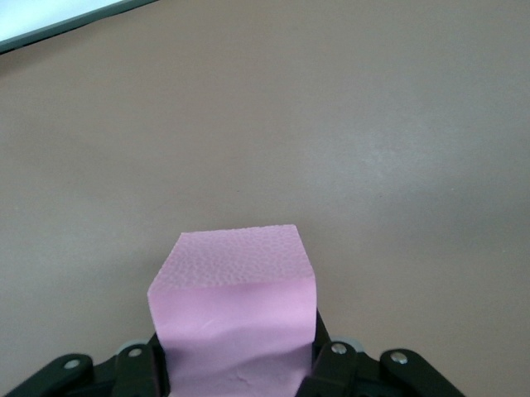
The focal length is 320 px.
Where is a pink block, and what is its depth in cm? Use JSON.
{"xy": [233, 293], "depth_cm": 10.7}
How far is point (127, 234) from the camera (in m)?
0.393
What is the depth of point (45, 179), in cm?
40.2
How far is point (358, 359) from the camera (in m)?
0.111
